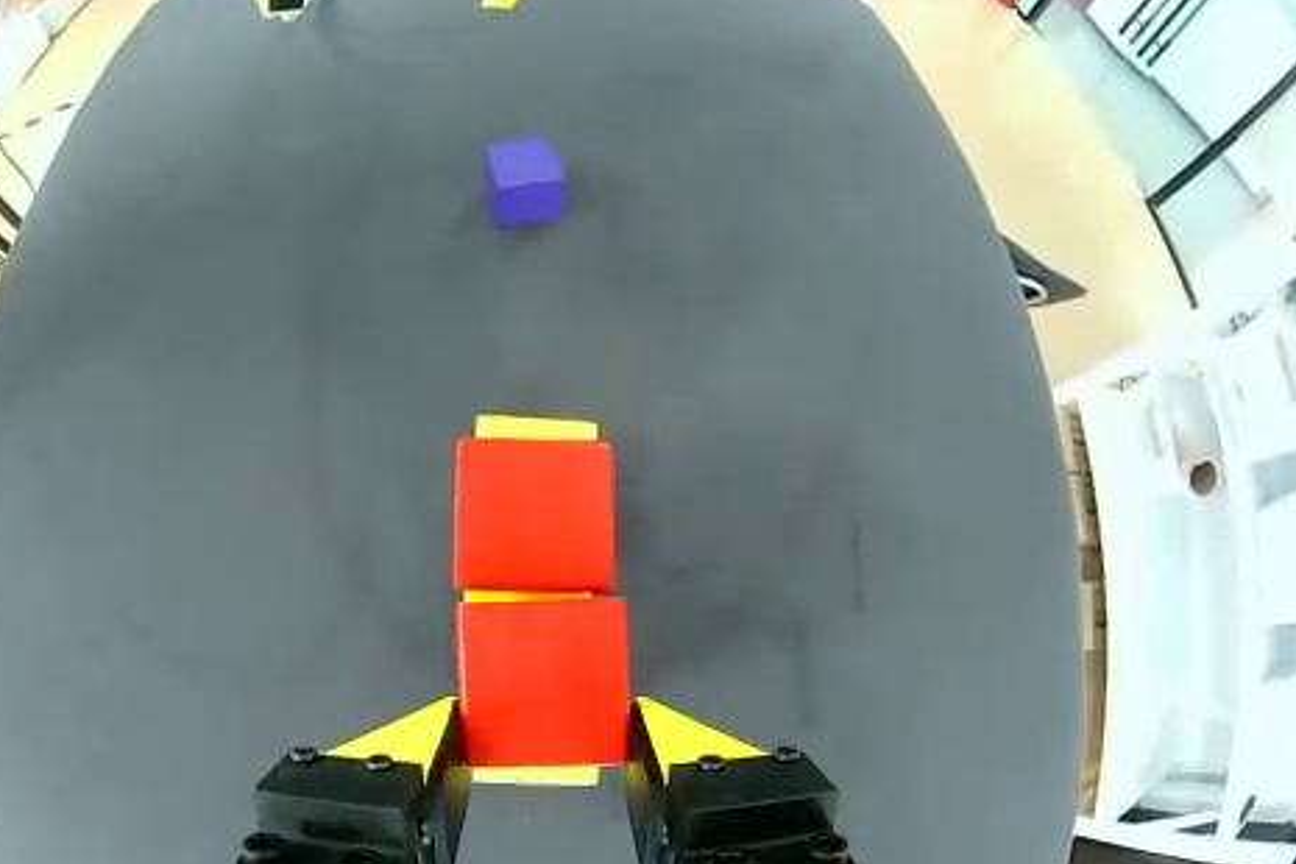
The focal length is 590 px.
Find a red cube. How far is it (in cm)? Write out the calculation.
Position in the image: (539, 664)
Opposite edges: (461, 681), (628, 681)
Size in pixels = 628 - 461 = 167 px
Actual size ≈ 3.1 cm
Distance = focal length × actual size / size in pixels = 590 × 3.1 / 167 = 11.0 cm
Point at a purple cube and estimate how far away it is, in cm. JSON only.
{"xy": [528, 179], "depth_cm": 23.3}
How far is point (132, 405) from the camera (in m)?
0.224
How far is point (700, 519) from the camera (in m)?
0.238
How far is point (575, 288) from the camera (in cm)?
25.5
